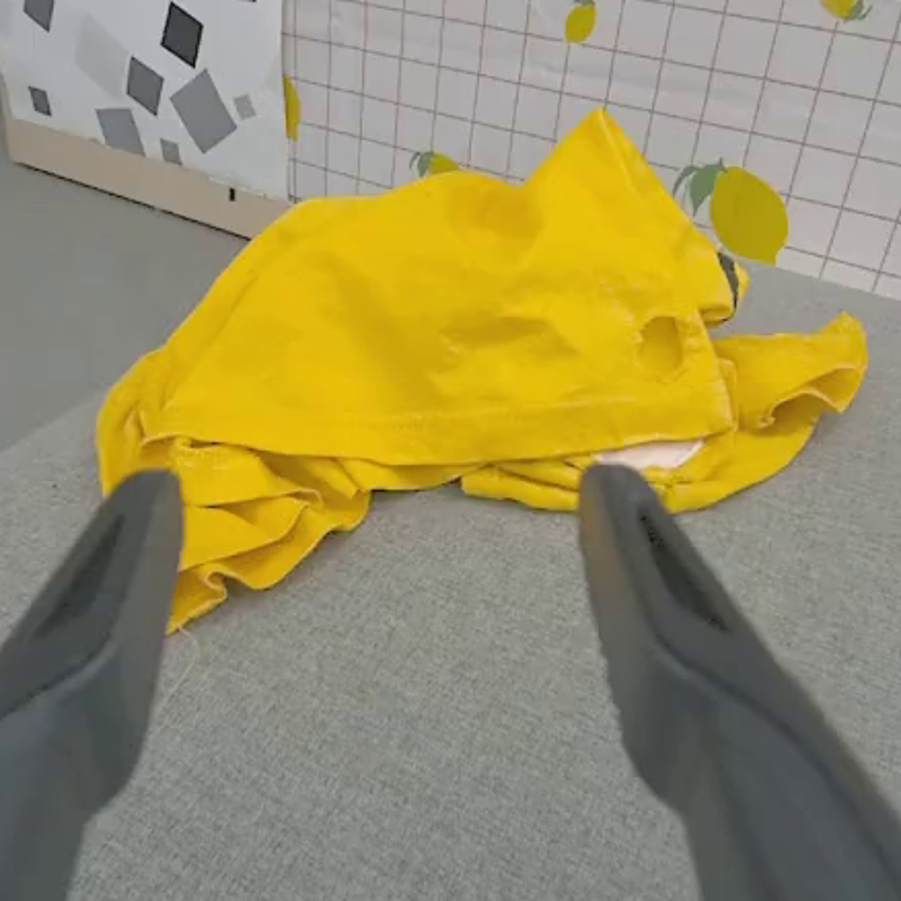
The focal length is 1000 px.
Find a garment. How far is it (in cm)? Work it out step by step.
Location: (449, 334)
Endpoints: (413, 184), (511, 499)
Span in pixels = √((511 − 413)² + (499 − 184)²) = 330 px
Actual span ≈ 11.2 cm
Depth = focal length × actual span ÷ span in pixels = 1000 × 11.2 ÷ 330 = 33.9 cm
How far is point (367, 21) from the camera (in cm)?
112.5
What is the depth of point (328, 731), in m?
0.261
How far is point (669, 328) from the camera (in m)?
0.339
